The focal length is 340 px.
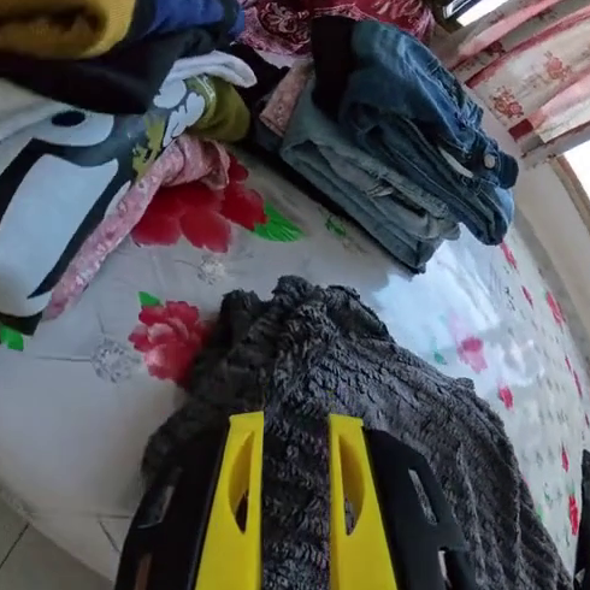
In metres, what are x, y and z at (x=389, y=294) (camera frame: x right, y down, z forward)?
(0.139, -0.005, 0.503)

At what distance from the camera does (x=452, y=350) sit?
1.790 feet

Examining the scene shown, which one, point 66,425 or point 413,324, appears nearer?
point 66,425

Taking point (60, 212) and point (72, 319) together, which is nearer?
point (60, 212)

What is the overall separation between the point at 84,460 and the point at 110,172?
0.188 m

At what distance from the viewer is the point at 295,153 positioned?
445 millimetres

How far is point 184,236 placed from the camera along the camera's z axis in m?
0.343

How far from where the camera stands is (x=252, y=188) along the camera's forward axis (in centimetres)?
44.0

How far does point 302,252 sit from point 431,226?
0.203 metres

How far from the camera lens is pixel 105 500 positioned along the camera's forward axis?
17.9 cm

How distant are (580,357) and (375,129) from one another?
197.6 cm

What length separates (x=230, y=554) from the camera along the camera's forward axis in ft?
0.189

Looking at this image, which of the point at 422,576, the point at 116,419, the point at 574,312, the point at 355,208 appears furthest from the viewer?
the point at 574,312

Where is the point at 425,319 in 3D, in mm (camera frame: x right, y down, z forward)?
(212, 31, 535)

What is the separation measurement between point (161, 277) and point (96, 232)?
0.249ft

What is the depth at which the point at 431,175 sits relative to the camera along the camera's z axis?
431mm

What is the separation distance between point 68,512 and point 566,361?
168.0 centimetres

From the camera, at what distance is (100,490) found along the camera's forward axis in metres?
0.181

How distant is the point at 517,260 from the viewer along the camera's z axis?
1237 mm

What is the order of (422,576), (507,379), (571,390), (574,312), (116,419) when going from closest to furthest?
(422,576) → (116,419) → (507,379) → (571,390) → (574,312)

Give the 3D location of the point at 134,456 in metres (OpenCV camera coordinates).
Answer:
(-0.117, 0.106, 0.205)

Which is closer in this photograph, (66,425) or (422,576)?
(422,576)

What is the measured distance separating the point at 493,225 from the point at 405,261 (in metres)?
0.152
